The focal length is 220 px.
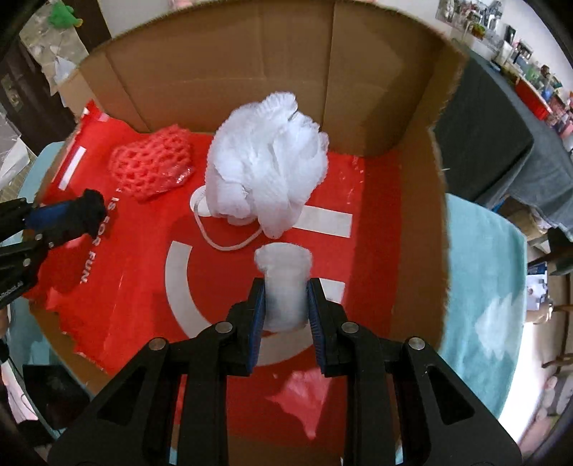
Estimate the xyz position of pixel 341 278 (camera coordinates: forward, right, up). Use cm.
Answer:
(15.3, 4.1, -3.6)

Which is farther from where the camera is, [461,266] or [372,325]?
[461,266]

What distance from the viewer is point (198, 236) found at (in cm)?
16.6

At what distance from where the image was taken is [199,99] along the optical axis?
0.169 m

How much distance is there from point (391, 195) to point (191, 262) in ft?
0.536

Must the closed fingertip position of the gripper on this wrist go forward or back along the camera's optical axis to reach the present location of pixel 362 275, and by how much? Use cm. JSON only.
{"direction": "forward", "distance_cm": 2.0}

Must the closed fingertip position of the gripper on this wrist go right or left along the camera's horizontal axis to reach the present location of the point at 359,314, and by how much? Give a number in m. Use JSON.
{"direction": "right", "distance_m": 0.050}

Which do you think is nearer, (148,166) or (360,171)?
(148,166)

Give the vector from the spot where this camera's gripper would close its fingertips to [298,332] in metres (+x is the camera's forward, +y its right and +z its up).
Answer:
(0.010, 0.008, -0.035)

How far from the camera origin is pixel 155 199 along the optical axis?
0.181 meters

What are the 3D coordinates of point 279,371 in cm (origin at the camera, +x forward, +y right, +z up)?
(12.8, -0.3, -9.8)

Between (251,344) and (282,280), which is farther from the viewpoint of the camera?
(282,280)

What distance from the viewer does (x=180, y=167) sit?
0.168 m

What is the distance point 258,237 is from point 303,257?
2.09 inches

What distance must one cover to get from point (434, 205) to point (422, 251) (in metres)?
0.025

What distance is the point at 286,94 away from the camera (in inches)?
4.56

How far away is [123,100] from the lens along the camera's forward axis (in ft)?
0.555

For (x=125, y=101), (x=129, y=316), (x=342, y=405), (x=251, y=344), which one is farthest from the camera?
(x=125, y=101)

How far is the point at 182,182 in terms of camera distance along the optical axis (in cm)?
17.9

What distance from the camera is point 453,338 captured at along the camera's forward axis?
0.129 meters

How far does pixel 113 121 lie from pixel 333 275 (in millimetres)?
311

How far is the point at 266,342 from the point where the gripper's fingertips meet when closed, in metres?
0.044

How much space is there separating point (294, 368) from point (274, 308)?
59 mm

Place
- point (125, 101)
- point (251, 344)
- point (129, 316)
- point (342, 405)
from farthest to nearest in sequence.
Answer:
point (125, 101)
point (129, 316)
point (342, 405)
point (251, 344)

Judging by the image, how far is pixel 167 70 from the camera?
5.39 inches

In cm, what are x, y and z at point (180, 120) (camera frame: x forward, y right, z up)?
(19.9, -11.2, 11.6)

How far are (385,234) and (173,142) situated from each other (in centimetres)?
18.0
